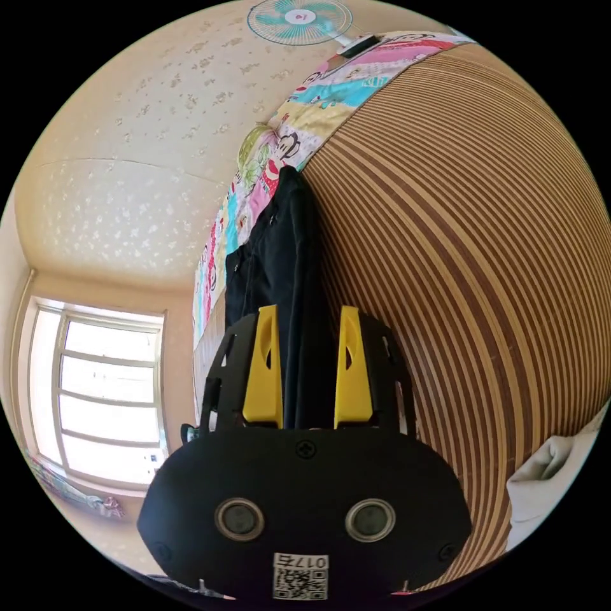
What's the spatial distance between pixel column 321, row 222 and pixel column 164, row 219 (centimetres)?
About 132.0 centimetres.
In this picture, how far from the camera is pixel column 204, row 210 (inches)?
About 38.4 inches.
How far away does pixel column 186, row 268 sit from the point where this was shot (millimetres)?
About 1397 millimetres.
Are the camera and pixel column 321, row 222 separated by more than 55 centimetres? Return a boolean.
False
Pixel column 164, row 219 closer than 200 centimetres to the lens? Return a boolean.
True
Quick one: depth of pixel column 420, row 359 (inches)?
About 5.4 inches.
